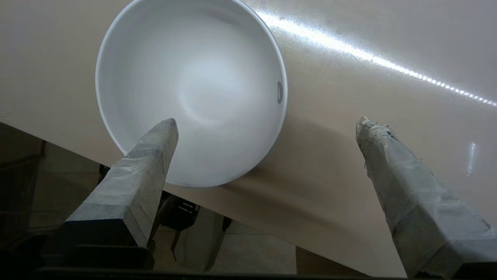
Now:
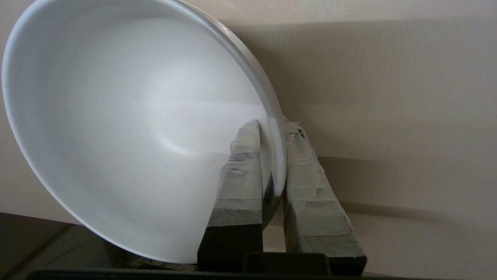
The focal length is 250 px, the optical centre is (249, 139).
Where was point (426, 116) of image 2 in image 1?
[349, 127]
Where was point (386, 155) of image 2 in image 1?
[320, 147]
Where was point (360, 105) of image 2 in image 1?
[314, 107]
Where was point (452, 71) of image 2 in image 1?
[369, 103]
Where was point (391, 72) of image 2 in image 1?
[338, 92]
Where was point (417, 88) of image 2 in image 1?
[349, 107]
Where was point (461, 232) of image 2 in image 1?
[351, 219]
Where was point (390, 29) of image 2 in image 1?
[344, 67]
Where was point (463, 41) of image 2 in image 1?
[377, 88]
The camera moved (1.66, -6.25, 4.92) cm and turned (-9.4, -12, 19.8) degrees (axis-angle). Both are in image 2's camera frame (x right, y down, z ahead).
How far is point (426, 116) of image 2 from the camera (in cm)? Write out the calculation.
Match in image 1: (349, 127)
Lens distortion: small
Corrected for the turn = (349, 127) rotated by (9.4, 12, -19.8) degrees = (401, 33)
Shift in y = 33 - 116 = -83 px
Pixels from centre = 33 - 139 = -106 px
Depth = (focal length · move down - pixels from centre · move ahead) / shift = (250 · (-6.25) - (-106) · 4.92) / (-83) = (-1562.5 - (-521.52)) / (-83) = -1040.98 / (-83) = 12.5 cm
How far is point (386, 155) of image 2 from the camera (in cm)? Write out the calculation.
Match in image 1: (320, 147)
Lens distortion: small
Corrected for the turn = (320, 147) rotated by (9.4, 12, -19.8) degrees = (373, 68)
Shift in y = 68 - 155 = -87 px
Pixels from centre = 68 - 139 = -71 px
Depth = (focal length · move down - pixels from centre · move ahead) / shift = (250 · (-6.25) - (-71) · 4.92) / (-87) = (-1562.5 - (-349.32)) / (-87) = -1213.18 / (-87) = 13.9 cm
